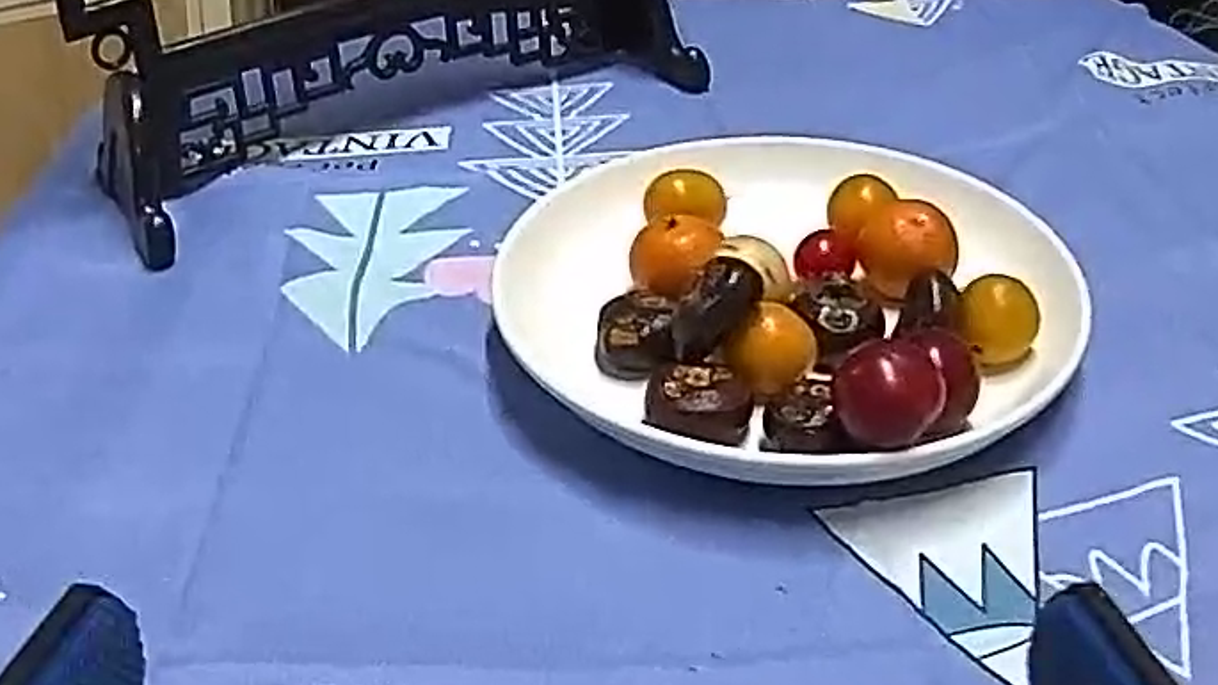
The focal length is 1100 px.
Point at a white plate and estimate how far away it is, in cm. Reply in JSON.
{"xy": [562, 258], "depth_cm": 50.5}
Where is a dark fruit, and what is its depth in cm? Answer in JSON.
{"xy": [888, 386], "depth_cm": 36.0}
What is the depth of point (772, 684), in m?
0.32
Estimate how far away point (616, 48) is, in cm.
78.5
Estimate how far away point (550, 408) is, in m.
0.44
